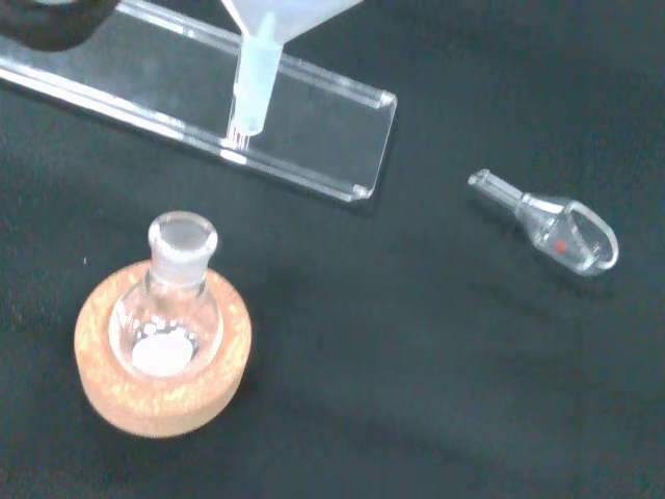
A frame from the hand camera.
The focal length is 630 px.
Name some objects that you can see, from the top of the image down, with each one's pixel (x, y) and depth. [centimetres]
1. clear plastic tray: [162, 72], 41.9 cm
2. glass round-bottom flask: [168, 324], 28.0 cm
3. cork ring stand: [133, 405], 27.7 cm

